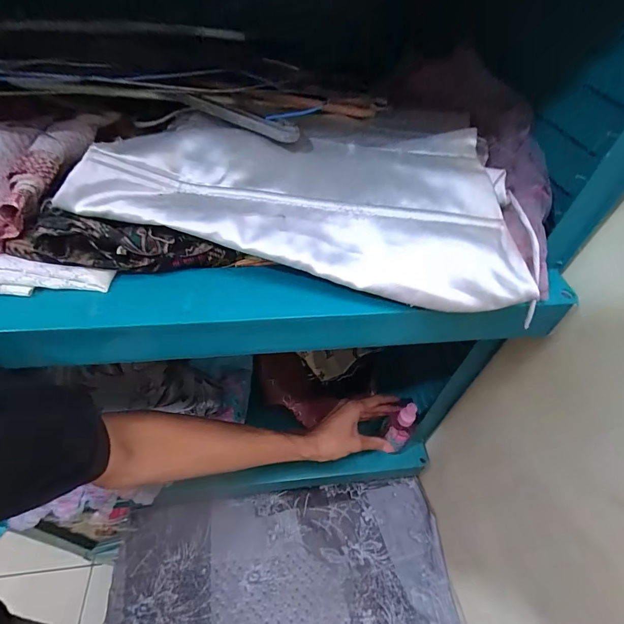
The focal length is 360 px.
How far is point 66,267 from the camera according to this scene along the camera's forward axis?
25.6 cm

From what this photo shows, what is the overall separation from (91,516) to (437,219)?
74.7 cm

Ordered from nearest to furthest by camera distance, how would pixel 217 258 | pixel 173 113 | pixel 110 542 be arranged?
pixel 217 258 → pixel 173 113 → pixel 110 542

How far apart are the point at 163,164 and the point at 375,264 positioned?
0.17m

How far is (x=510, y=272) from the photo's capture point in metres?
0.26

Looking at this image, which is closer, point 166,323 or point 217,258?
point 166,323

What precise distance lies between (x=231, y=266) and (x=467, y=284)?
181 millimetres

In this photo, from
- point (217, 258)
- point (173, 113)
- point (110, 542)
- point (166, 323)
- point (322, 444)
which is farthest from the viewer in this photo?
point (110, 542)

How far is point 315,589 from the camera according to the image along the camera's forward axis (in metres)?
0.54

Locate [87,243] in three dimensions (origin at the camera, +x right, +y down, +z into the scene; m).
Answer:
(-0.154, -0.047, 0.245)

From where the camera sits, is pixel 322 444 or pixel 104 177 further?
pixel 322 444

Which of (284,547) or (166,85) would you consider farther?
(284,547)

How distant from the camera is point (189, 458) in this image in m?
0.40

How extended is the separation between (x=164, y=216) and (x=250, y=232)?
0.196 ft

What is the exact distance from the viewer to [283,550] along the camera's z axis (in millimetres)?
562

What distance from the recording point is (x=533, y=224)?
0.28 m

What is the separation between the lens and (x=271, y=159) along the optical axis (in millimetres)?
282

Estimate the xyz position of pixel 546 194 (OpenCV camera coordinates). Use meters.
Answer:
(0.187, -0.094, 0.285)

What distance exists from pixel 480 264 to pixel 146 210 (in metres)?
0.24

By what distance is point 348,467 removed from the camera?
0.58 m

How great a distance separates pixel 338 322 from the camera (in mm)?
271

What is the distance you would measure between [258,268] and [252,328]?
0.06 metres

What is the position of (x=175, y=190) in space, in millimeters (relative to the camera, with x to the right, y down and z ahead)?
(-102, -91, 267)
